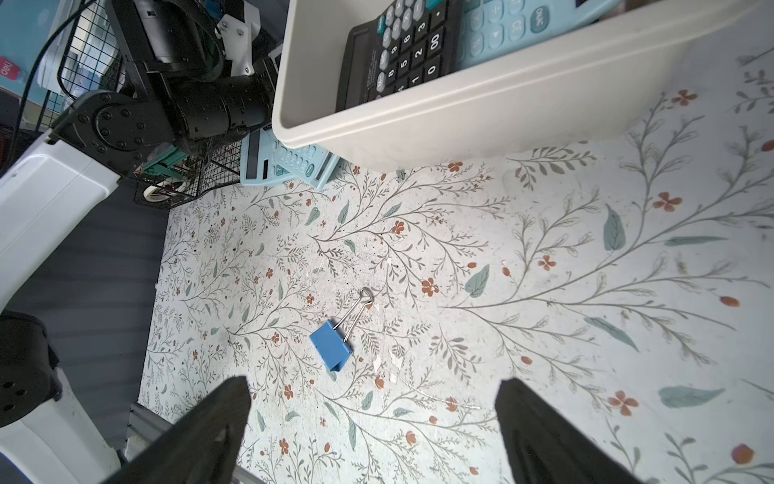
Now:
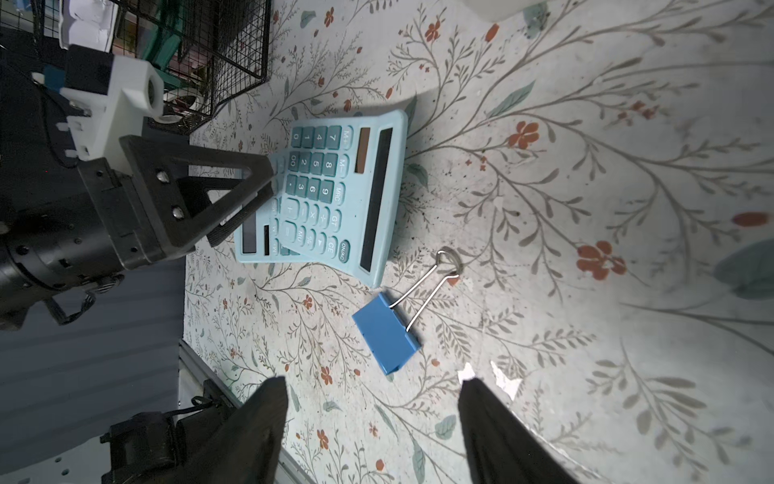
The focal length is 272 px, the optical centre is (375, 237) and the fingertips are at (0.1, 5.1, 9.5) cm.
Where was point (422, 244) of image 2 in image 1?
[352, 286]
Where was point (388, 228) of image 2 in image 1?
[332, 278]
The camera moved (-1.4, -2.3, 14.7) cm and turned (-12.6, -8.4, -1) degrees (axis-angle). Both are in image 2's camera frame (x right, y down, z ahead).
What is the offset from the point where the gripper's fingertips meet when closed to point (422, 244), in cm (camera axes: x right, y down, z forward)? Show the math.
Same point in image 1: (352, 286)
Lens distortion: small
Corrected for the turn = (352, 286) rotated by (12.6, 8.4, 1) degrees = (392, 225)
Shift in x = 392 - 422 = -30 px
Pixels from centre = 392 - 375 = 17 px
Depth = (focal length * move right - pixels from centre * move ahead) / shift = (272 * (-1.4) - 17 * 14.7) / (-30) = (-380.8 - 249.9) / (-30) = -630.7 / (-30) = 21.0 cm
Right of the camera = (x - centre x) * depth / focal length = (422 - 375) * 21.0 / 272 = 3.6 cm
Down from the camera = (y - centre y) * depth / focal length = (244 - 237) * 21.0 / 272 = 0.5 cm
From the fingertips = (right, down, depth) - fingertips = (3.6, 0.5, 21.0) - (0.1, 5.1, 9.5) = (3.5, -4.6, 11.5) cm
Between the fingers? no
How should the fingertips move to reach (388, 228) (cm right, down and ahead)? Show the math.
Same point in image 1: (332, 278)
Lens distortion: small, but non-square pixels can throw off triangulation
Depth ~ 18.8 cm
Right of the camera = (x - centre x) * depth / focal length = (388 - 375) * 18.8 / 272 = 0.9 cm
Down from the camera = (y - centre y) * depth / focal length = (228 - 237) * 18.8 / 272 = -0.6 cm
From the fingertips = (right, down, depth) - fingertips = (0.9, -0.6, 18.8) - (0.1, 5.1, 9.5) = (0.8, -5.7, 9.3) cm
Between the fingers? no
